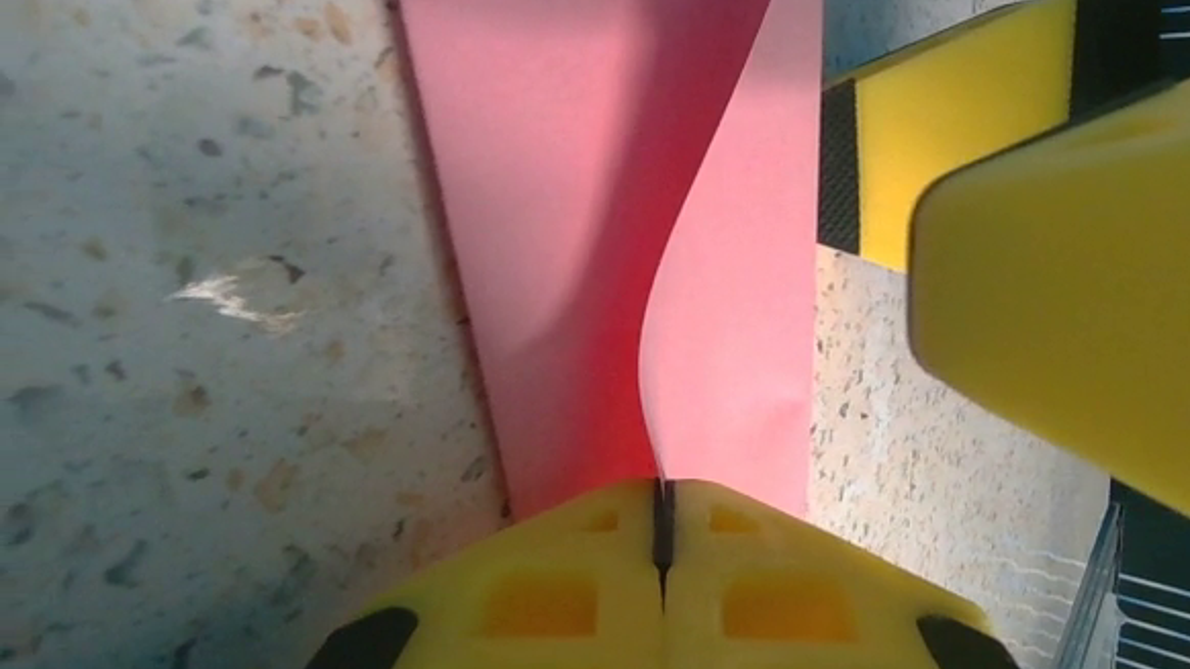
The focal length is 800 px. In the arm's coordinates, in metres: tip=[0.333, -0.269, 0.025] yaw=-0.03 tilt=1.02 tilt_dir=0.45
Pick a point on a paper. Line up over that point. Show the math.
Paper: at (616, 58)
Spot straight below the gripper: (574, 497)
Error right in the image ≈ 0.002 m
Error up in the image ≈ 0.054 m
Image right, in the arm's axes = (cos(yaw), sin(yaw)) = (cos(-0.03), sin(-0.03)) = (1.000, -0.030)
Image up, in the arm's axes = (-sin(yaw), cos(yaw)) = (0.030, 1.000)
Move = error right × image right + error up × image up = 0.002 × (1.000, -0.030) + 0.054 × (0.030, 1.000) = (0.004, 0.054) m
New position = tip + move = (0.333, -0.269) + (0.004, 0.054) = (0.337, -0.215) m
Distance to move = √(0.004² + 0.054²) = 0.054 m
Lined up already (within 0.02 m)? 0.054 ≥ 0.02, so no
